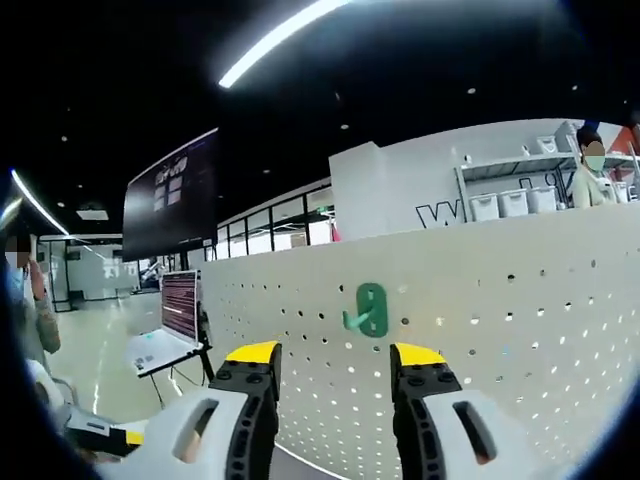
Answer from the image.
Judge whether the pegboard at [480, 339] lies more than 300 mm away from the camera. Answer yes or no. No
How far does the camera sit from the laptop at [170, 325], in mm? 586 mm
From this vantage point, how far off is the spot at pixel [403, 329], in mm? 142 mm
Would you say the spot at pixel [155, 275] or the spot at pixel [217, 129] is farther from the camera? The spot at pixel [155, 275]
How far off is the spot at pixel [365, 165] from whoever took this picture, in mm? 2696 mm
